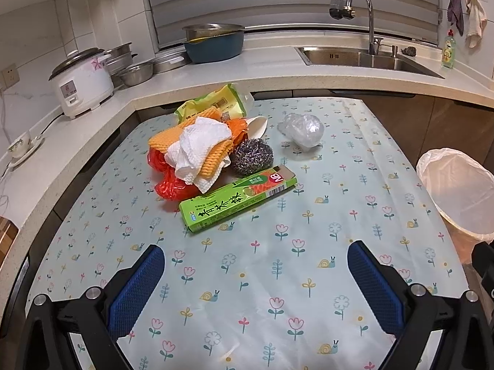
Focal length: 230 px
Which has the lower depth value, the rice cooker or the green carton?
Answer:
green carton
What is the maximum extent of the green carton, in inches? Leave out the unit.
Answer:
6.8
